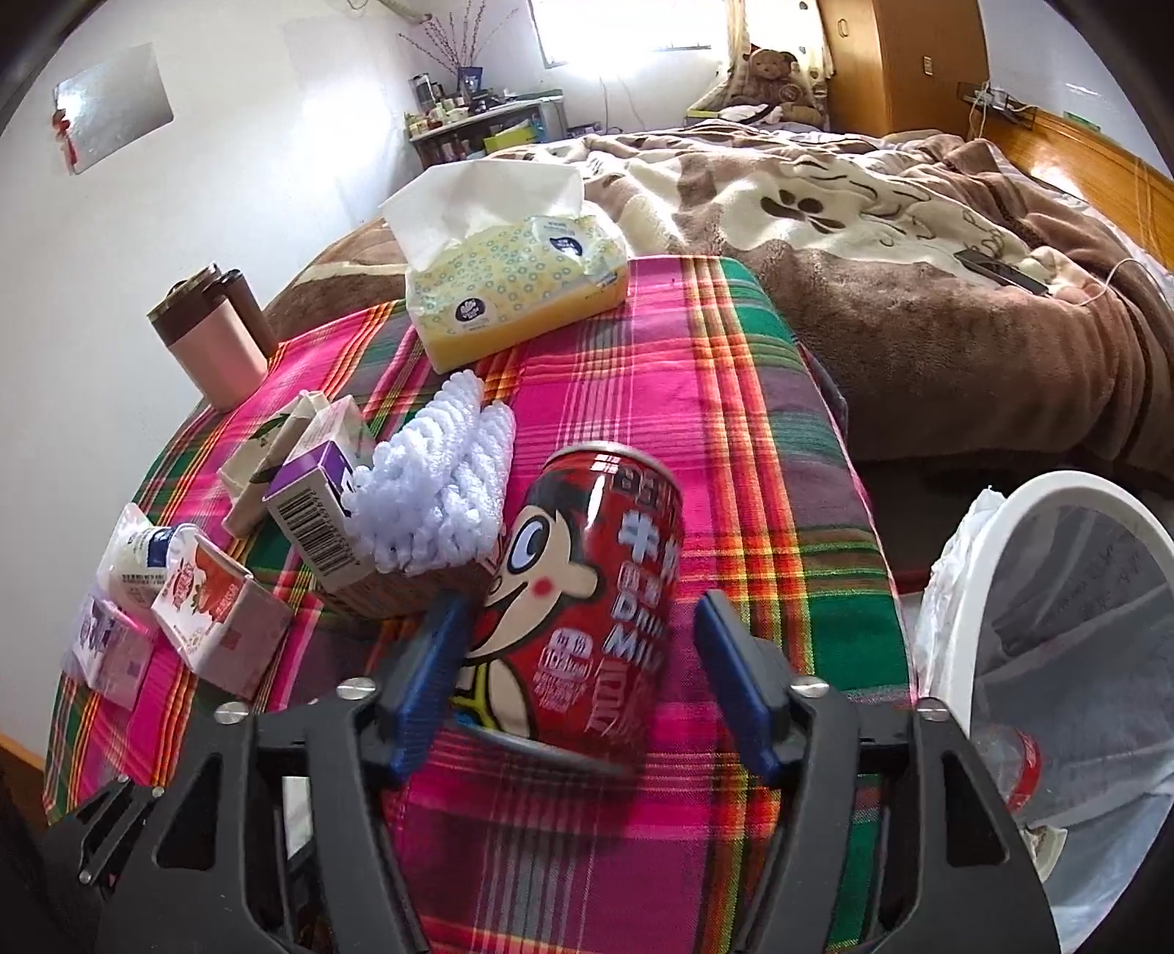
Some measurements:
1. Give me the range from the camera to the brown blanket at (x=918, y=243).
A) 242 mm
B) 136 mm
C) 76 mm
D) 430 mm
D
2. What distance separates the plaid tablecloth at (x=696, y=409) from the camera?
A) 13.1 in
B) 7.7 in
B
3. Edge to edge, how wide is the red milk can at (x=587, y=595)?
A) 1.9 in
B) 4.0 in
A
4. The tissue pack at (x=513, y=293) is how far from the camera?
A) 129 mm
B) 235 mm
B
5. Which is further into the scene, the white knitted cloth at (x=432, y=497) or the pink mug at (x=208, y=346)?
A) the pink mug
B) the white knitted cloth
A
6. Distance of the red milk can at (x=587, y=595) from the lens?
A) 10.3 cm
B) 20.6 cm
A
